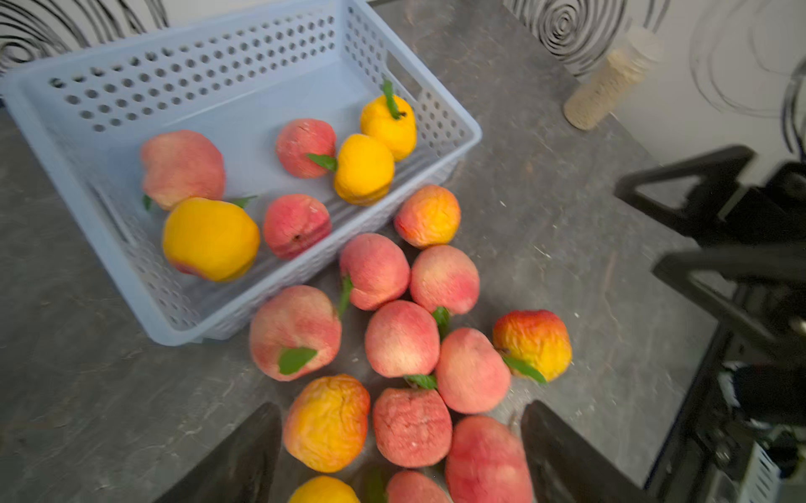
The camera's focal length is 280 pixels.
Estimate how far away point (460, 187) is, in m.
0.389
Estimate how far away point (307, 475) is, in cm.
24.1
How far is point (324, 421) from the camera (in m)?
0.204
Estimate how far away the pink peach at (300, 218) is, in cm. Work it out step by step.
Physical size ≈ 6.1 cm
Edges: (266, 241), (322, 204)
Apparent size = √((322 - 266)² + (241 - 204)²) = 67 px
Depth = focal length · physical size / apparent size = 280 · 6.1 / 67 = 25.5 cm
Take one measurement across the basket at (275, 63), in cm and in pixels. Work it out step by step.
Physical size ≈ 34.6 cm
Edges: (81, 228), (394, 33)
Apparent size = √((394 - 81)² + (228 - 33)²) = 369 px
